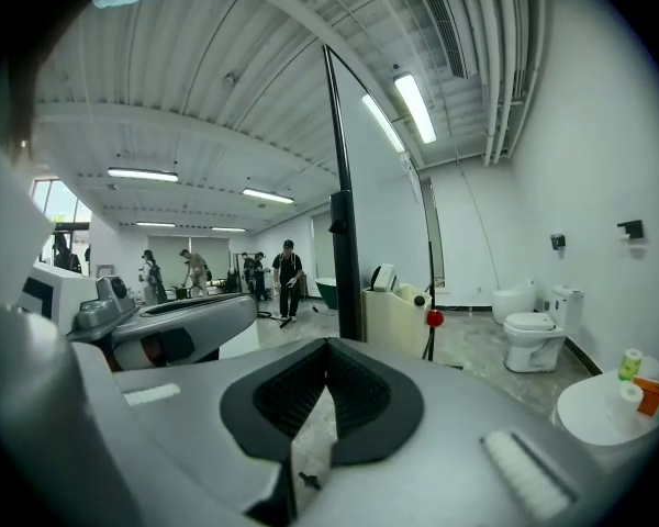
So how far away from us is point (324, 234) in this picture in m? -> 4.33
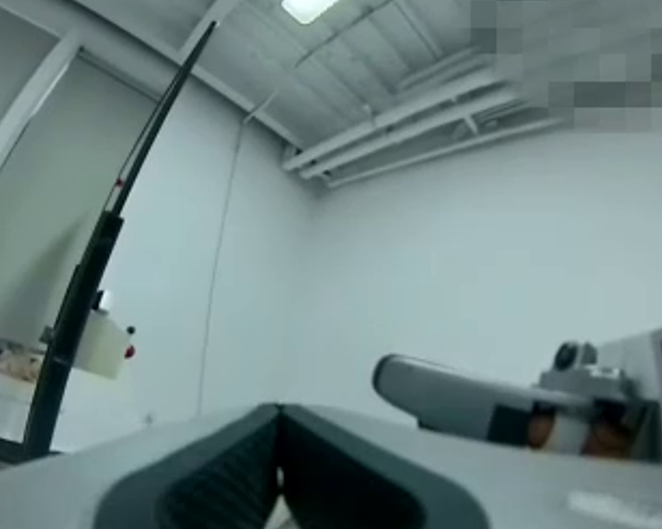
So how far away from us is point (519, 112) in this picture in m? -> 1.71
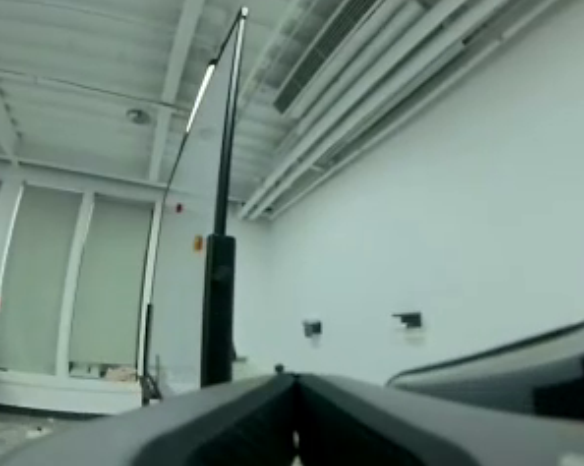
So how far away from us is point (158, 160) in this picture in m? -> 2.68
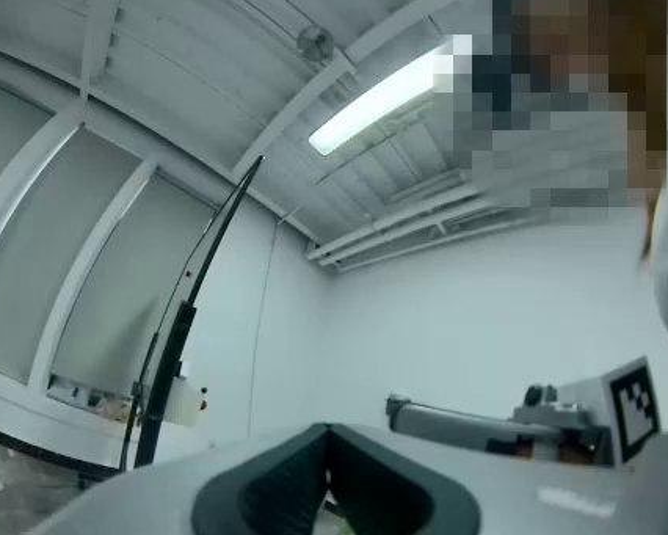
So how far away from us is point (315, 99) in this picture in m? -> 1.50
